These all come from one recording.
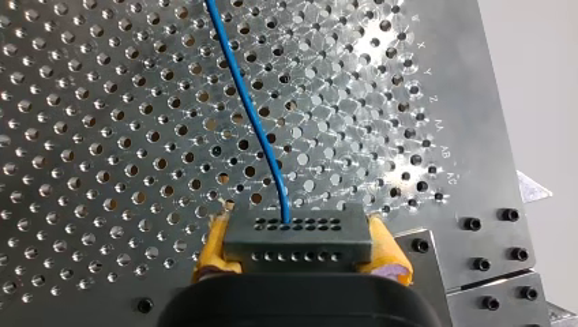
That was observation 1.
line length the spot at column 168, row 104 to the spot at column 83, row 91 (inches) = 2.4
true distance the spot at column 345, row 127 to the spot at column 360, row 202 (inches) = 2.2
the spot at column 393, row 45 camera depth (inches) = 11.8
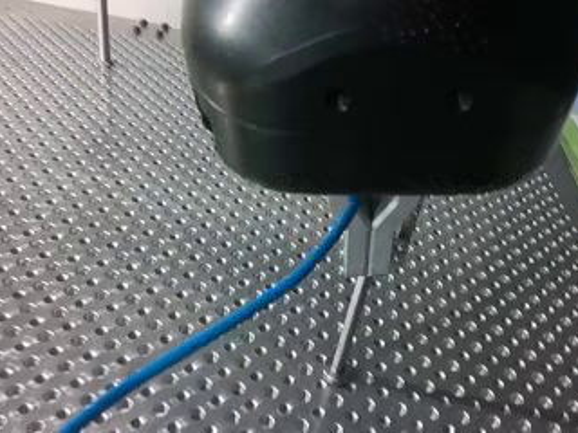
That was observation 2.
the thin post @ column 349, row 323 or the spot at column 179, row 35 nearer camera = thin post @ column 349, row 323
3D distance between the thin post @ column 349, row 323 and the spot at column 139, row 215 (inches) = 8.4
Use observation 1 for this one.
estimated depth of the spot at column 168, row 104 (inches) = 11.5
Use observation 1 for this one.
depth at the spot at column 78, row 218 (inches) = 11.4
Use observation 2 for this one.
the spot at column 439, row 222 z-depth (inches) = 19.5
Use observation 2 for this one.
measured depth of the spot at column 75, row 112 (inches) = 22.2
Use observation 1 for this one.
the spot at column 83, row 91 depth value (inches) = 11.5
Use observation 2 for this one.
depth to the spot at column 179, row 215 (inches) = 17.9
